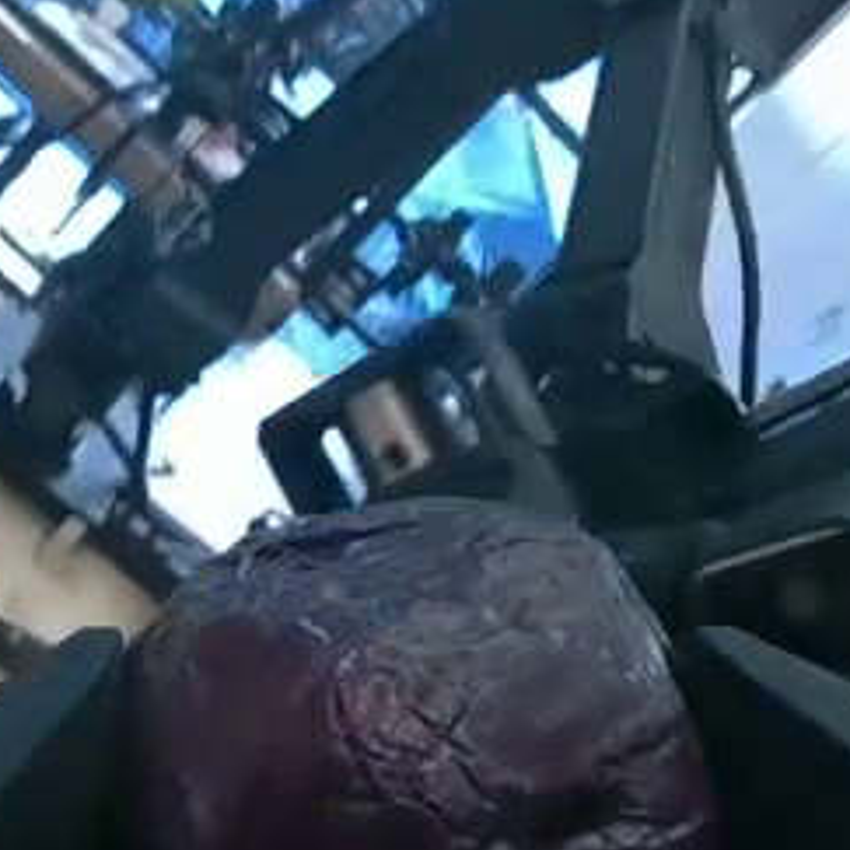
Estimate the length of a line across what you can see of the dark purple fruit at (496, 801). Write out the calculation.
Physical span ~ 4.8 cm
Endpoints: (120, 801), (715, 801)
Span in the image = 715 - 120 = 595 px
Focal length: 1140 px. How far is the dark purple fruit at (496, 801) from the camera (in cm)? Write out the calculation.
Depth = focal length * physical span / span in the image = 1140 * 4.8 / 595 = 9.2 cm
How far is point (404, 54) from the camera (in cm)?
51.5
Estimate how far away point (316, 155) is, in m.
0.55
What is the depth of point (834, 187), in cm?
377.5
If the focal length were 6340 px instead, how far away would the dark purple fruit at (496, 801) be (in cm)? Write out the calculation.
Depth = focal length * physical span / span in the image = 6340 * 4.8 / 595 = 51.1 cm
